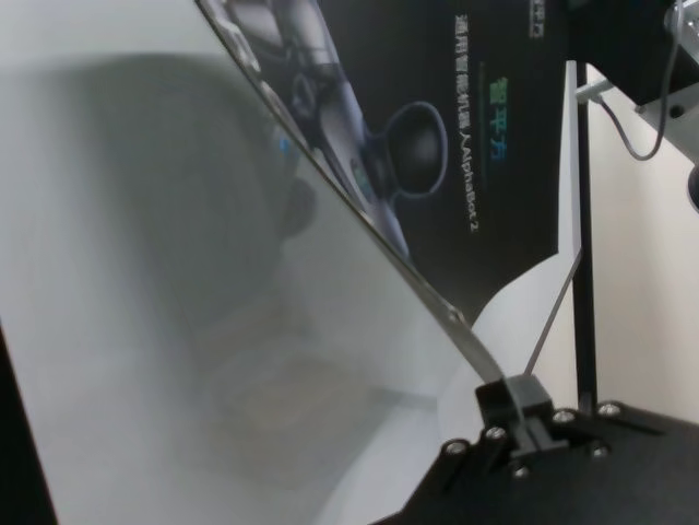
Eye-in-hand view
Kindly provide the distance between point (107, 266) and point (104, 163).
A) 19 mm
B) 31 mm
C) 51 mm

B) 31 mm

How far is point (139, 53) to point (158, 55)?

10 mm

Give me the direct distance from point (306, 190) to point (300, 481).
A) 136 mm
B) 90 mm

A) 136 mm

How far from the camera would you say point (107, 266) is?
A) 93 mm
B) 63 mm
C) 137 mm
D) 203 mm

D) 203 mm

